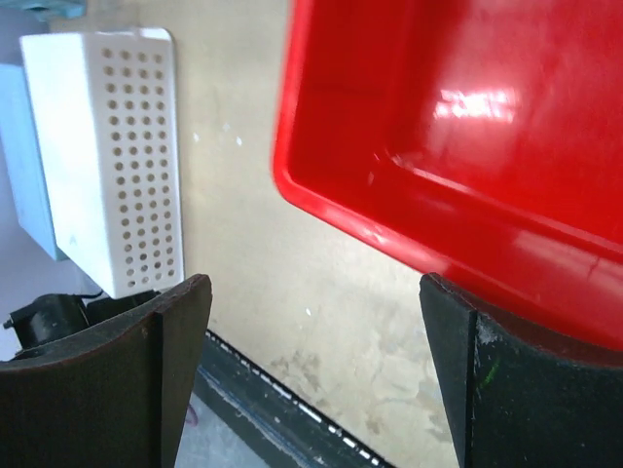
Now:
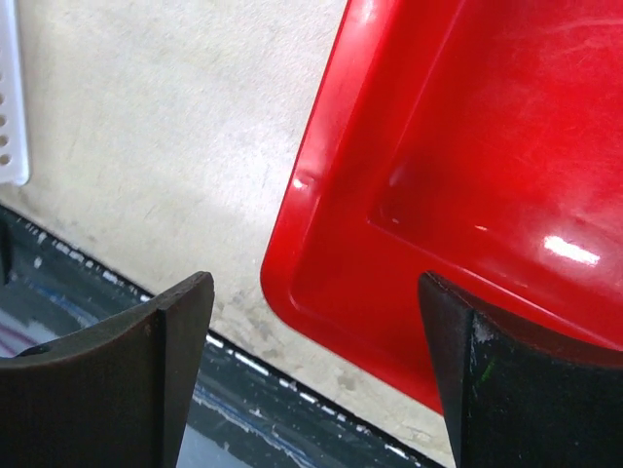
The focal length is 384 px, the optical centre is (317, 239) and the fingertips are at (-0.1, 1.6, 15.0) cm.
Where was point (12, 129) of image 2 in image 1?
[175, 253]
